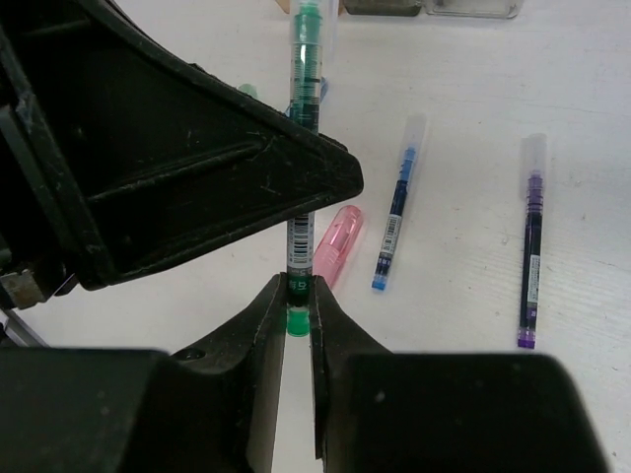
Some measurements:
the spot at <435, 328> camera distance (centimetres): 26.9
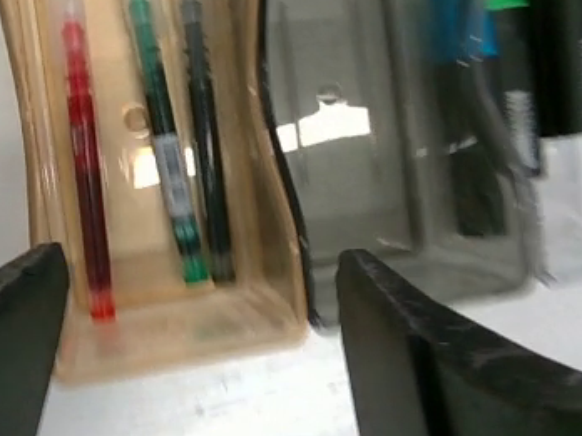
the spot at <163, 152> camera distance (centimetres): 24.6
